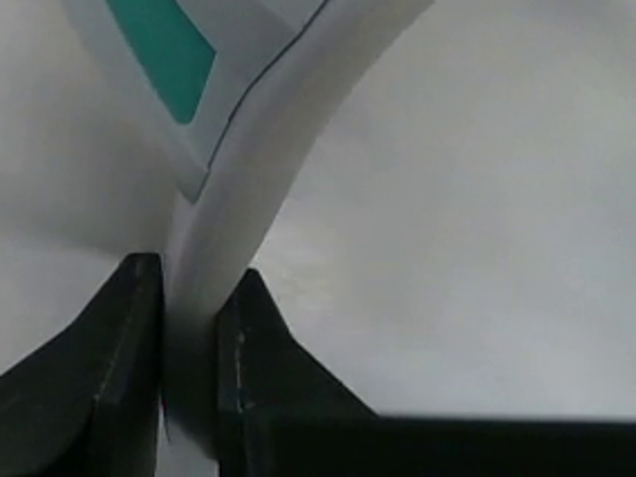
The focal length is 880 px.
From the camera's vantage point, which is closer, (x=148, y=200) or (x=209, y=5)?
(x=209, y=5)

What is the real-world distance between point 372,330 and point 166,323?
0.174 feet

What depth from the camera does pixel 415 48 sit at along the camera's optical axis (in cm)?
13.9

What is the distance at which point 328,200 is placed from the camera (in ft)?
0.50

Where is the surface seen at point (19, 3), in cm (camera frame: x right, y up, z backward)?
(-4.3, 3.4, -12.2)

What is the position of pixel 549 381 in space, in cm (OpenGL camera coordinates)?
(4.6, -2.9, -18.6)

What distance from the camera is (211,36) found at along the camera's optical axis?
0.337ft

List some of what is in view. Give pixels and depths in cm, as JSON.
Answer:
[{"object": "pale headband", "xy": [314, 61], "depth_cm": 10.5}]

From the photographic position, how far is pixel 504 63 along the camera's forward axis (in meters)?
0.15

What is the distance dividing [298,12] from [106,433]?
5.2cm

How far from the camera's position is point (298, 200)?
0.15 metres

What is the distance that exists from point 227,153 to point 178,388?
0.124ft

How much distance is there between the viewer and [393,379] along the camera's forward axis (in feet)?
0.58

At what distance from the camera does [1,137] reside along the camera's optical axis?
13.2 cm

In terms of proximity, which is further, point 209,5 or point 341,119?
point 341,119

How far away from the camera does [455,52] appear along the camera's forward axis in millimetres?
142

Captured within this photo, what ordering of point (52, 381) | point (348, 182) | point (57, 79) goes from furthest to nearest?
point (348, 182) > point (57, 79) > point (52, 381)

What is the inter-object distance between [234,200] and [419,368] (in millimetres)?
74
